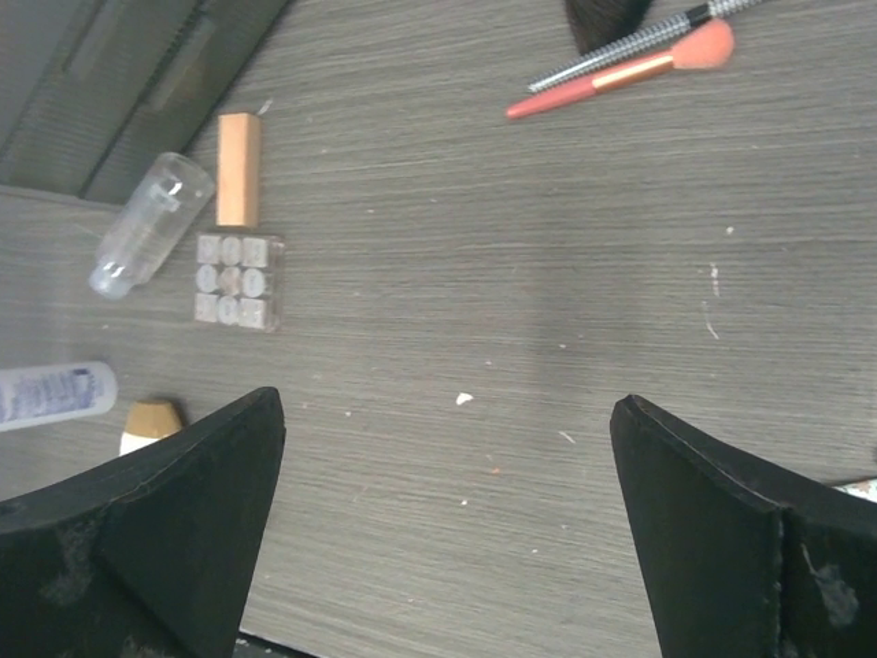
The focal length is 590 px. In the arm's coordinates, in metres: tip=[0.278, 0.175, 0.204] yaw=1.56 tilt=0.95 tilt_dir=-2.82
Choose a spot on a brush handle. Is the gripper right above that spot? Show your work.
Brush handle: at (655, 34)
Spot straight below the gripper: (595, 370)
Gap right in the picture ≈ 0.033 m
Gap up in the picture ≈ 0.171 m
Picture right, in the arm's axes = (cos(yaw), sin(yaw)) = (cos(1.56), sin(1.56)) = (0.011, 1.000)
Picture up, in the arm's axes = (-sin(yaw), cos(yaw)) = (-1.000, 0.011)
Move = gap right * picture right + gap up * picture up = 0.033 * (0.011, 1.000) + 0.171 * (-1.000, 0.011) = (-0.171, 0.035) m
Goal = tip + move = (0.278, 0.175) + (-0.171, 0.035) = (0.107, 0.210) m
Length of the move = sqrt((-0.171)^2 + 0.035^2) = 0.175 m
Lined up (within 0.02 m)? 0.175 >= 0.02, so no
